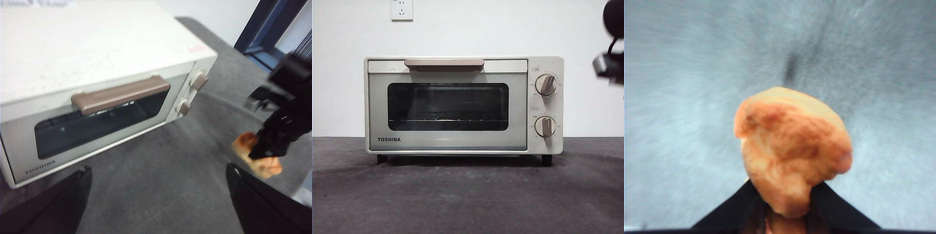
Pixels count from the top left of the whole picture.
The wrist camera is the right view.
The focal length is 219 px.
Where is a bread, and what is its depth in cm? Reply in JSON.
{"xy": [792, 148], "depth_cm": 7.9}
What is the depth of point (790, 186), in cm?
7.7
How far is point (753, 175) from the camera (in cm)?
7.9
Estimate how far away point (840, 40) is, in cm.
14.1
